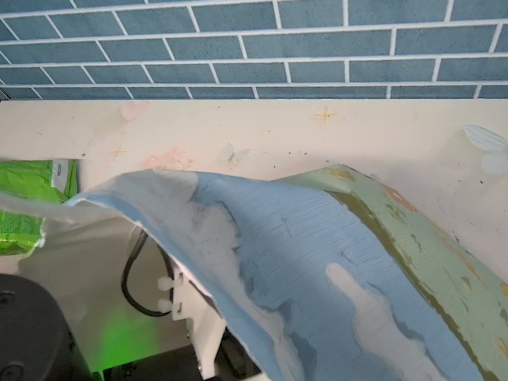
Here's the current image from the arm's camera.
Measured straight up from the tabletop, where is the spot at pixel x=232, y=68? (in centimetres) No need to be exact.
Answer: 4
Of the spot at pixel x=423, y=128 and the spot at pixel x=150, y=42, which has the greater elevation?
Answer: spot at pixel x=150, y=42
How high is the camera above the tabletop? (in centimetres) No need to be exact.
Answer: 34
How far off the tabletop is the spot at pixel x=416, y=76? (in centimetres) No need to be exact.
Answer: 2
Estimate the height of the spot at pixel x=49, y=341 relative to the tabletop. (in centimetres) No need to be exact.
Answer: 25
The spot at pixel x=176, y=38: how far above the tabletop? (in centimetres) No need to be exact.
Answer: 8
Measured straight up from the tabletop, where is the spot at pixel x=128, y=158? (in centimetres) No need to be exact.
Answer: 0
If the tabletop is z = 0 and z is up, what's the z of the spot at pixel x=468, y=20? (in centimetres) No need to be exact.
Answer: 9
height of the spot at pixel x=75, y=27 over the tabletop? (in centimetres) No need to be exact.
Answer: 10
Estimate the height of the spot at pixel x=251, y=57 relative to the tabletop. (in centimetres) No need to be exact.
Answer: 5
